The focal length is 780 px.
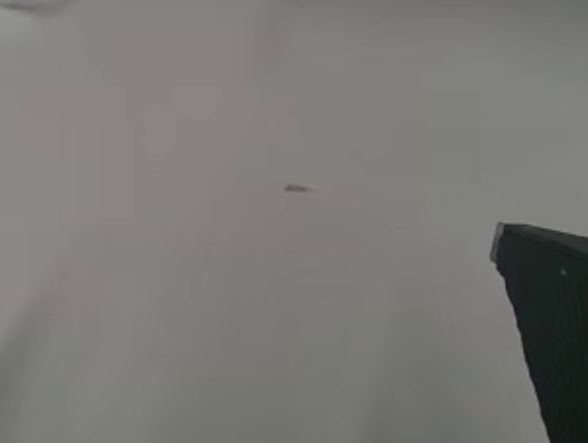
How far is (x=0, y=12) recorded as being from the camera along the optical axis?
0.784 feet

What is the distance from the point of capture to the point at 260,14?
248mm

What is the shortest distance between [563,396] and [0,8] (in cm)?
21.3

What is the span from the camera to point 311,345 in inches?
6.26

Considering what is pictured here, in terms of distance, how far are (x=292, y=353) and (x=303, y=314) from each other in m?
0.010

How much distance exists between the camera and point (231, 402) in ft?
0.489

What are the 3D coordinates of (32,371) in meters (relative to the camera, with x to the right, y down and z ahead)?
(-0.051, 0.029, 0.147)

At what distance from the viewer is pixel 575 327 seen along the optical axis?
0.091m

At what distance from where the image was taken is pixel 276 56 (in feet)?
0.767

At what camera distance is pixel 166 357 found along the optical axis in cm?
15.4

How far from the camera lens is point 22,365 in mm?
148

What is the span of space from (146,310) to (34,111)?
80 mm

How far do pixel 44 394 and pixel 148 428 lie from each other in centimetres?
2.1

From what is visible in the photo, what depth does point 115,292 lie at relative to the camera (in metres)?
0.163

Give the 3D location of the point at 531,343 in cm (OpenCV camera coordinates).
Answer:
(2.9, 1.5, 10.3)

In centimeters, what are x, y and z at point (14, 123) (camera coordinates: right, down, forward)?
(-7.6, -2.7, 20.4)
